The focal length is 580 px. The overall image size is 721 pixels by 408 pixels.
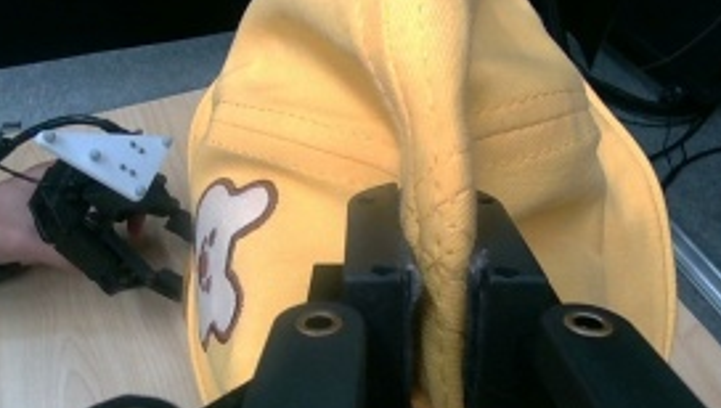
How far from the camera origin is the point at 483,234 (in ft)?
0.290

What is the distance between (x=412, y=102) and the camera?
90mm

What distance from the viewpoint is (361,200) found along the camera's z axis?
10.7 centimetres

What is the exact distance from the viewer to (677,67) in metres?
1.444

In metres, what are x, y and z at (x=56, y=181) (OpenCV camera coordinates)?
(-0.203, -0.015, 0.386)

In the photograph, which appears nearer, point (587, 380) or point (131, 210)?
point (587, 380)

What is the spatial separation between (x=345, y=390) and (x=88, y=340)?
1.438ft

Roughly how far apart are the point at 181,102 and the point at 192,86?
938 mm

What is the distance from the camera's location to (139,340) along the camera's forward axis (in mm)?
440

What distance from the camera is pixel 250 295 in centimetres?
13.0

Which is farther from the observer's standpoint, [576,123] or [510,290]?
[576,123]

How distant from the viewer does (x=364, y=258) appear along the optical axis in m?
0.083

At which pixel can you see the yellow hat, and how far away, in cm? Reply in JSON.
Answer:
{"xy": [425, 131], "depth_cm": 8.9}

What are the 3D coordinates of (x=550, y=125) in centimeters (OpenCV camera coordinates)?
(4.1, -1.7, 12.4)

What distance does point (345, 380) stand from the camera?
0.061 metres

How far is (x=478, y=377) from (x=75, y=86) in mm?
1627

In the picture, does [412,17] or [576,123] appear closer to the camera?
[412,17]
